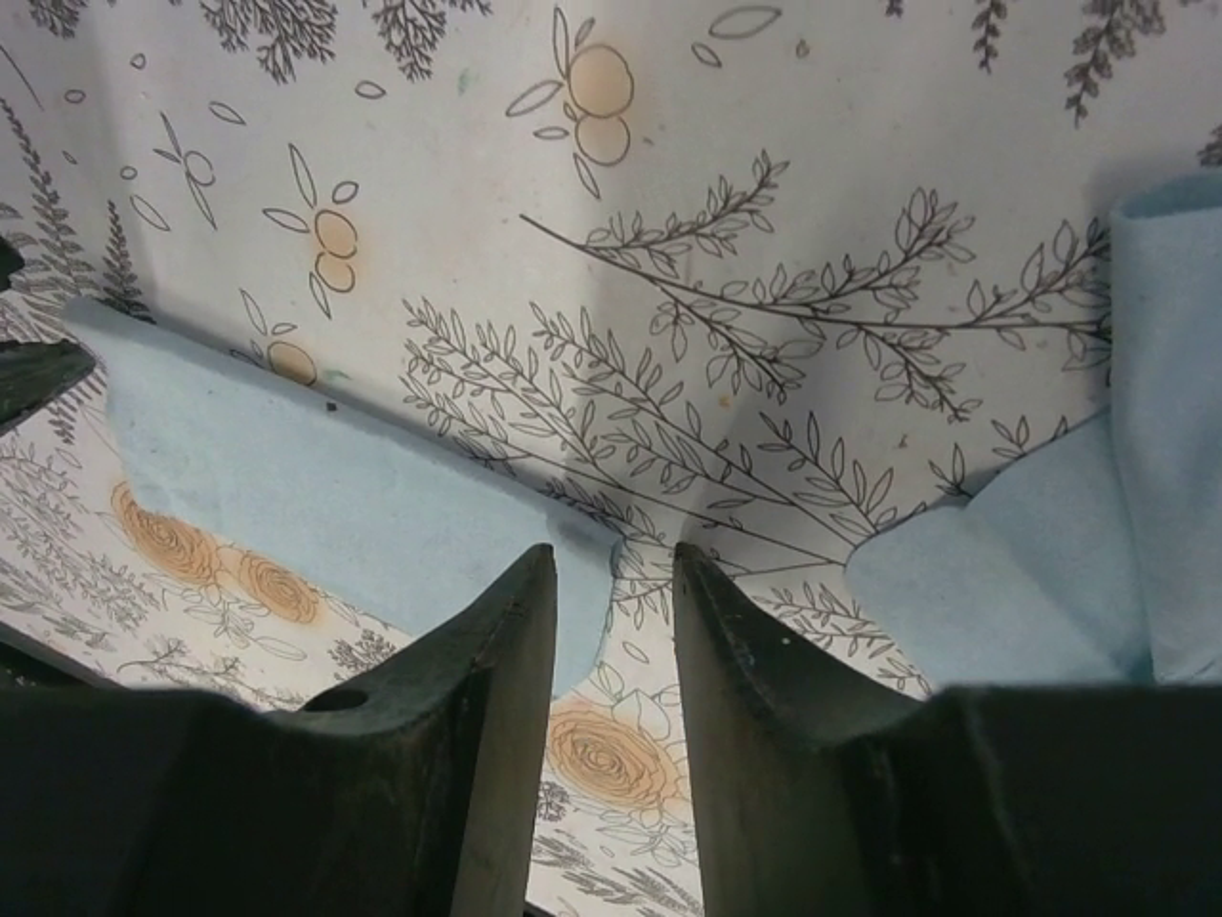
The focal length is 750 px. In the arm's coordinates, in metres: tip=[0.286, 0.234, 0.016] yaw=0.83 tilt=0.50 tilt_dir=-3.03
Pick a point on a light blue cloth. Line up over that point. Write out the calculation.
Light blue cloth: at (354, 501)
Going straight down, the gripper lands at: (624, 541)
Gap right in the picture ~ -0.069 m
Gap up in the picture ~ -0.006 m, ignoring height (the point only appears above the landing spot because of the viewpoint)
Picture right, in the arm's axes = (cos(yaw), sin(yaw)) = (cos(0.83), sin(0.83)) = (0.675, 0.738)
Picture up, in the arm's axes = (-sin(yaw), cos(yaw)) = (-0.738, 0.675)
Move = gap right * picture right + gap up * picture up = -0.069 * (0.675, 0.738) + (-0.006) * (-0.738, 0.675) = (-0.042, -0.055) m
New position = tip + move = (0.286, 0.234) + (-0.042, -0.055) = (0.244, 0.179) m
Length of the move = sqrt((-0.042)**2 + (-0.055)**2) = 0.069 m
Lined up to begin with (within 0.02 m)? 0.069 >= 0.02, so no
